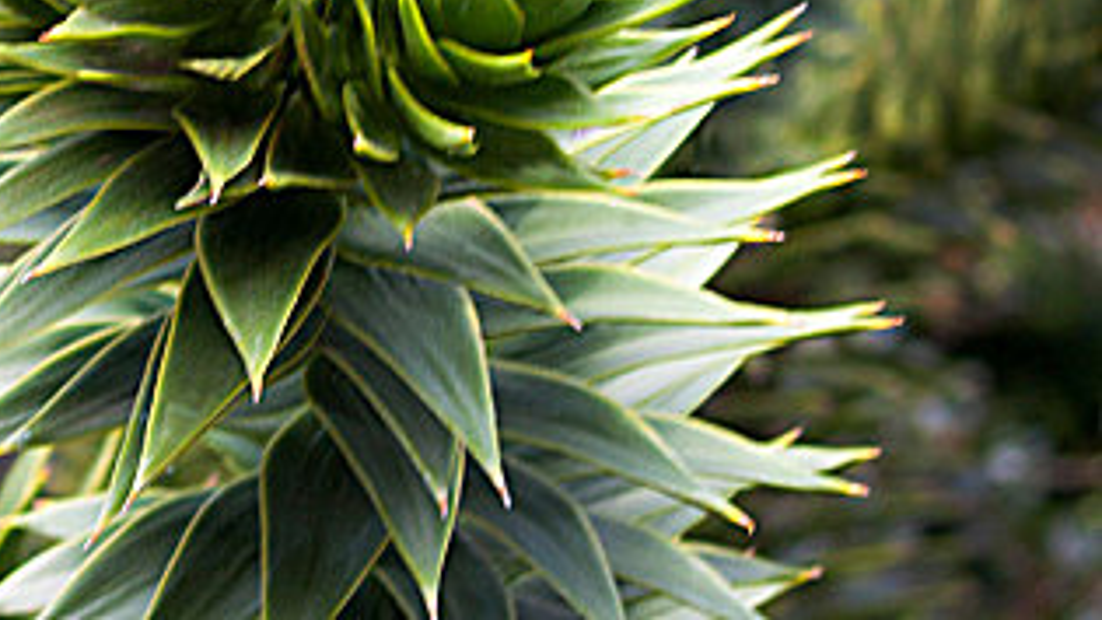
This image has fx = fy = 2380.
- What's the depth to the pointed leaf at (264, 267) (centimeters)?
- 38.6 cm
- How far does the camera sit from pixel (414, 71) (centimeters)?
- 38.7 cm
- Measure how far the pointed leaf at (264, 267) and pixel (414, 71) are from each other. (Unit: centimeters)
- 4.0 cm
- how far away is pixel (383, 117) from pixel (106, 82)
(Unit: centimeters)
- 4.8 cm
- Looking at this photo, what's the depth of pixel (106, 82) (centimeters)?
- 39.9 cm
